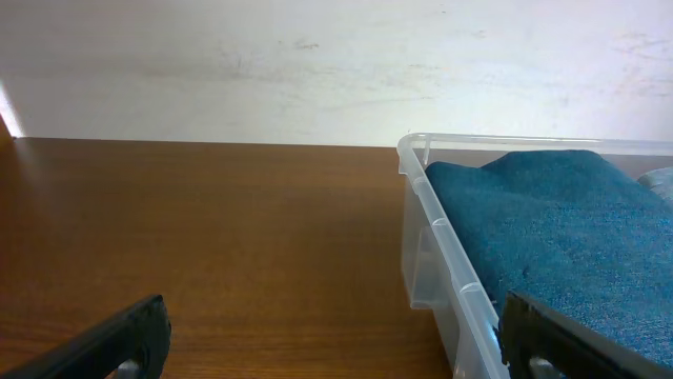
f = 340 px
The lateral move that lines the hand up with the grey garment near (655, 179) is 31 cm right.
The grey garment near (655, 179) lies ahead of the gripper tips, along the gripper axis, by 23 cm.
